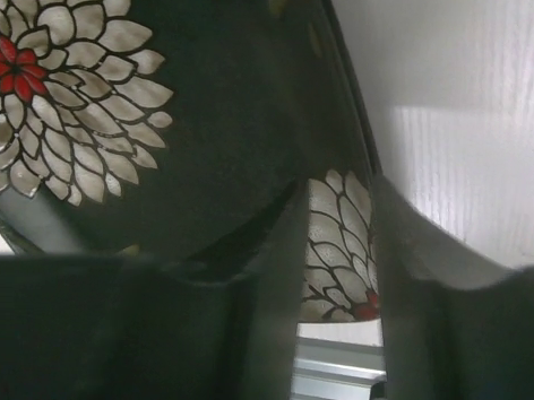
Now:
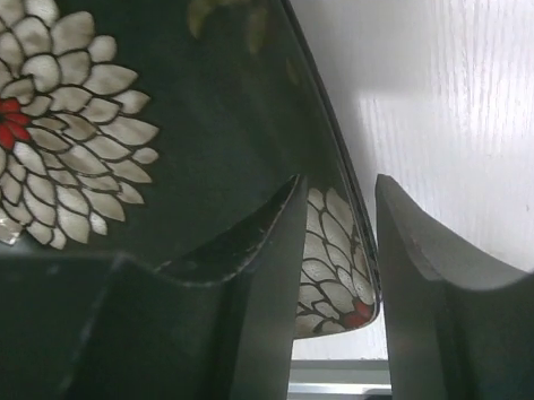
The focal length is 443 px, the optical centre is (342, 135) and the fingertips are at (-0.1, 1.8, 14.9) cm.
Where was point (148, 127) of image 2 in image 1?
[163, 89]
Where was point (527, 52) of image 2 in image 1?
out of view
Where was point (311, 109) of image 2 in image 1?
[333, 84]
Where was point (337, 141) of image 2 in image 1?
[362, 123]
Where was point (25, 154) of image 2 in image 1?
[42, 108]
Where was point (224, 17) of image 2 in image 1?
out of view
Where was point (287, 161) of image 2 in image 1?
[305, 139]
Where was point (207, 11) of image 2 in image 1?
out of view
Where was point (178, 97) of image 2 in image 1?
[193, 60]
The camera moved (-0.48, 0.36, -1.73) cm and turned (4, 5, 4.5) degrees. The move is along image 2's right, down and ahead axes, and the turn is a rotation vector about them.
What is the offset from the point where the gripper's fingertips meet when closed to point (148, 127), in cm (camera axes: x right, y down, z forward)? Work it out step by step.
Same point in image 1: (163, 89)
Lens distortion: small
Corrected for the turn = (163, 89) rotated by (-4, -5, -4.5) degrees = (115, 135)
Disparity in x = 115 - 148 = -33 px
Pixels from centre = 115 - 342 = -227 px
Depth = (focal length * move right - pixels from centre * move ahead) / disparity = (443 * (-0.48) - (-227) * (-1.73)) / (-33) = (-212.64 - 392.71) / (-33) = -605.35 / (-33) = 18.3 cm
Right of the camera = (x - centre x) * depth / focal length = (148 - 342) * 18.3 / 443 = -8.0 cm
Down from the camera = (y - centre y) * depth / focal length = (127 - 135) * 18.3 / 443 = -0.3 cm
Offset = (right, down, depth) - fingertips = (-8.0, -0.3, 18.3) - (-0.1, 1.8, 14.9) = (-7.9, -2.1, 3.4) cm
Between the fingers? no
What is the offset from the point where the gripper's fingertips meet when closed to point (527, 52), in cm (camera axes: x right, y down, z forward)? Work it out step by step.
Same point in image 1: out of view, so can't triangulate
Depth by eye: about 17.6 cm
Right of the camera = (x - centre x) * depth / focal length = (527 - 342) * 17.6 / 443 = 7.3 cm
Down from the camera = (y - centre y) * depth / focal length = (52 - 135) * 17.6 / 443 = -3.3 cm
Offset = (right, down, depth) - fingertips = (7.3, -3.3, 17.6) - (-0.1, 1.8, 14.9) = (7.4, -5.1, 2.7) cm
Between the fingers? no
